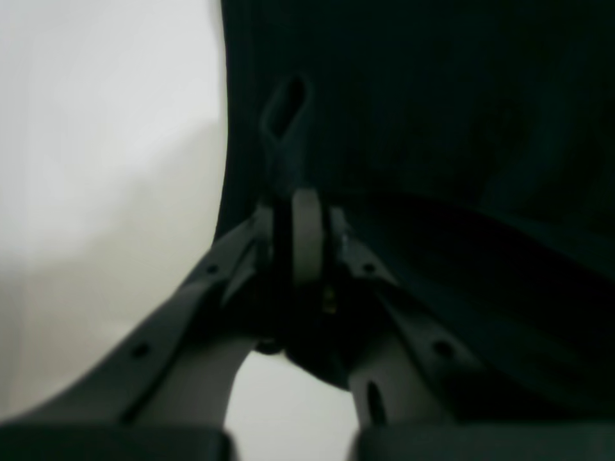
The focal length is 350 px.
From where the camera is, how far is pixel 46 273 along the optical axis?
257 millimetres

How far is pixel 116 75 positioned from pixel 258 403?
9.71 inches

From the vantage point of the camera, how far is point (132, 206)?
239 mm

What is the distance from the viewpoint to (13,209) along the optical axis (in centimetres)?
27.1

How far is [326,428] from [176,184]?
0.571ft

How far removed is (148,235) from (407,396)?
212 millimetres

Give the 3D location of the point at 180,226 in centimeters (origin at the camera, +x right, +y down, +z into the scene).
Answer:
(-8.4, -0.3, 22.6)

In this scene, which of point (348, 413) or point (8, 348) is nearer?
point (348, 413)

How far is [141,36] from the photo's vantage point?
24.7cm

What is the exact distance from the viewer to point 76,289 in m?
0.247

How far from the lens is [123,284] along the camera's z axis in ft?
0.772

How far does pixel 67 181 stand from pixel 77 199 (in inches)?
0.71

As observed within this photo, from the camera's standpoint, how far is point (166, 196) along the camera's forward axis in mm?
232

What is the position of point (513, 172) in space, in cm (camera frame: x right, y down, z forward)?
(9.9, -2.8, 17.0)

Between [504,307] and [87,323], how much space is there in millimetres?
265

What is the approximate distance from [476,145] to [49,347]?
1.031ft

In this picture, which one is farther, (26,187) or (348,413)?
(26,187)

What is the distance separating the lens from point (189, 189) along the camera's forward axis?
22.7 centimetres

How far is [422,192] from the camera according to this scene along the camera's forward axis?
176mm

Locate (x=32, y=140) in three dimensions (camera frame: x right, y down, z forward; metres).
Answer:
(-0.221, -0.072, 0.271)
